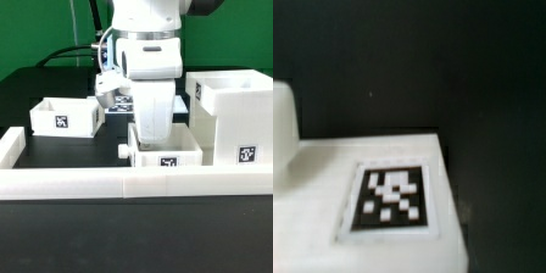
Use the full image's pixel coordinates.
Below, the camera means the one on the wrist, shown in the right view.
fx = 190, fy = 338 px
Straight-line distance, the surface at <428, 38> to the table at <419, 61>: 0.6 cm.
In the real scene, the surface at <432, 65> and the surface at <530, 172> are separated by 5.8 cm, point to point.
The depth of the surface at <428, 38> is 8.0 cm.
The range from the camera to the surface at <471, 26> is 8.0 cm.
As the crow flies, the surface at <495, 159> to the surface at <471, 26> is 3.7 cm.
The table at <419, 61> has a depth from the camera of 8.2 cm.
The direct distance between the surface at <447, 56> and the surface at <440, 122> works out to 1.7 cm.
